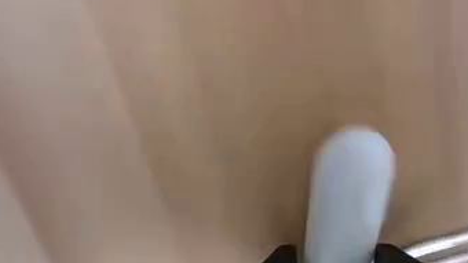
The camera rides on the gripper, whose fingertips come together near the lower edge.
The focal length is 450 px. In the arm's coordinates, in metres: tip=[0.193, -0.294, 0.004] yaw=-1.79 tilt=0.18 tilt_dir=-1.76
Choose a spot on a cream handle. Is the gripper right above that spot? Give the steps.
Cream handle: at (346, 209)
Spot straight below the gripper: (335, 249)
Error right in the picture ≈ 0.002 m
Error up in the picture ≈ 0.012 m
Picture right, in the arm's axes = (cos(yaw), sin(yaw)) = (cos(-1.79), sin(-1.79)) = (-0.217, -0.976)
Picture up, in the arm's axes = (-sin(yaw), cos(yaw)) = (0.976, -0.217)
Move = error right × picture right + error up × picture up = 0.002 × (-0.217, -0.976) + 0.012 × (0.976, -0.217) = (0.011, -0.005) m
Target = tip + move = (0.193, -0.294) + (0.011, -0.005) = (0.204, -0.299) m
Distance to move = √(0.011² + (-0.005)²) = 0.012 m
Lined up (within 0.02 m)? 0.012 < 0.02, so yes
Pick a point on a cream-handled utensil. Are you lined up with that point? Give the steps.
Cream-handled utensil: at (342, 237)
Spot straight below the gripper: (335, 249)
Error right in the picture ≈ 0.001 m
Error up in the picture ≈ 0.003 m
Picture right, in the arm's axes = (cos(yaw), sin(yaw)) = (cos(-1.79), sin(-1.79)) = (-0.217, -0.976)
Picture up, in the arm's axes = (-sin(yaw), cos(yaw)) = (0.976, -0.217)
Move = error right × picture right + error up × picture up = 0.001 × (-0.217, -0.976) + 0.003 × (0.976, -0.217) = (0.003, -0.002) m
Target = tip + move = (0.193, -0.294) + (0.003, -0.002) = (0.196, -0.296) m
Distance to move = √(0.003² + (-0.002)²) = 0.004 m
Lined up (within 0.02 m)? 0.004 < 0.02, so yes
